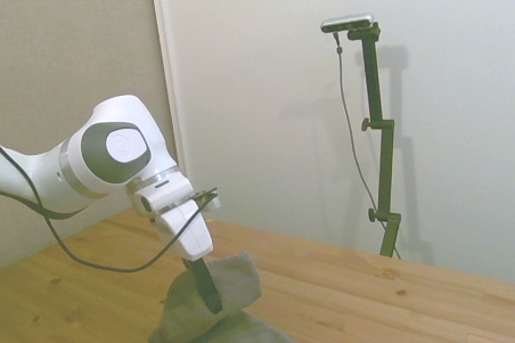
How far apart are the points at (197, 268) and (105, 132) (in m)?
0.245
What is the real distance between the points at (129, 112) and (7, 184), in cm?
18.9
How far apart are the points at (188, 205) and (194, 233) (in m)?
0.037
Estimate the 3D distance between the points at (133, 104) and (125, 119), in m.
0.035
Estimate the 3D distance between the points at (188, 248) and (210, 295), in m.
0.127
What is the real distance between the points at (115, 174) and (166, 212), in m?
0.085
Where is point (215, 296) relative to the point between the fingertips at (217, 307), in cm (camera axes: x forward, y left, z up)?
-0.8, 0.2, 1.8
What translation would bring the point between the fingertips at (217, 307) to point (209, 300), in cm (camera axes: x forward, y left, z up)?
-1.1, 1.2, 1.4
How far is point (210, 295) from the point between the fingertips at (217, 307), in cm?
2.6
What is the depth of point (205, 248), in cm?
59.2
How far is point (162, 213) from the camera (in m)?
0.596
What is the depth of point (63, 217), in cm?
64.6
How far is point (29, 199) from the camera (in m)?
0.616
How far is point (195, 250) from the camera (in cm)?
58.4
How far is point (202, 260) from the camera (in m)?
0.665
